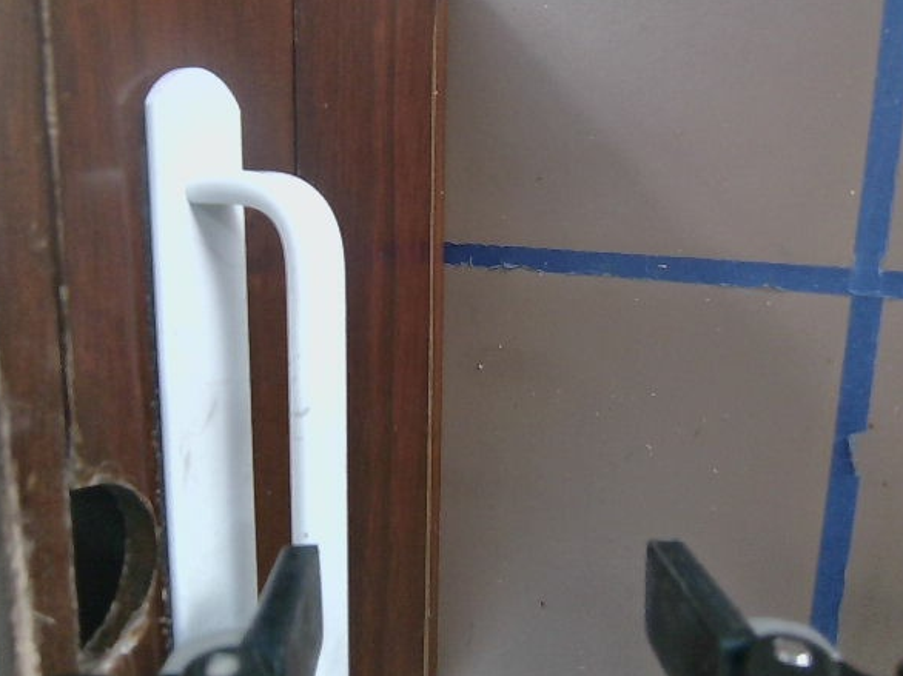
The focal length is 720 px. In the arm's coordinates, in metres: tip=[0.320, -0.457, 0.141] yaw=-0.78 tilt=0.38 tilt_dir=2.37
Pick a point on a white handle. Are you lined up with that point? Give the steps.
White handle: pixel (202, 187)
Spot straight below the gripper: (591, 416)
Error right in the image ≈ -0.051 m
Error up in the image ≈ 0.086 m
Image right, in the arm's axes = (cos(yaw), sin(yaw)) = (cos(-0.78), sin(-0.78)) = (0.711, -0.703)
Image up, in the arm's axes = (-sin(yaw), cos(yaw)) = (0.703, 0.711)
Move = error right × image right + error up × image up = -0.051 × (0.711, -0.703) + 0.086 × (0.703, 0.711) = (0.024, 0.097) m
Target = tip + move = (0.320, -0.457) + (0.024, 0.097) = (0.344, -0.360) m
Distance to move = √(0.024² + 0.097²) = 0.100 m
Lined up (within 0.02 m)? 0.100 ≥ 0.02, so no
